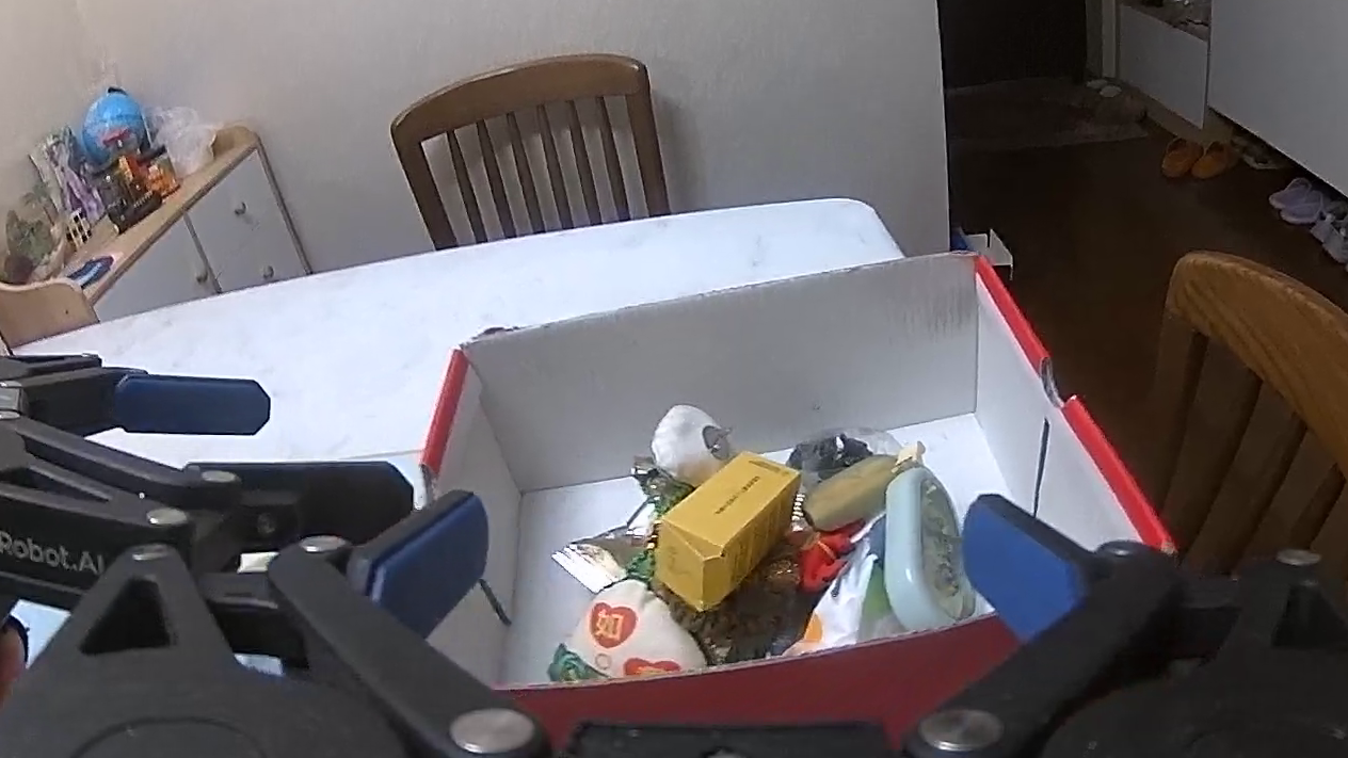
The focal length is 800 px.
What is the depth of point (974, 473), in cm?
41.6
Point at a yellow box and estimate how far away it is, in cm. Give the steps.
Location: (732, 520)
Edges: (693, 492), (761, 560)
Apparent size = √((761 − 693)² + (560 − 492)²) = 96 px
Actual size ≈ 4.1 cm
Depth = focal length × actual size ÷ apparent size = 800 × 4.1 ÷ 96 = 34.2 cm
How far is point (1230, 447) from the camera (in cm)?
53.6
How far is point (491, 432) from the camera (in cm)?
42.4
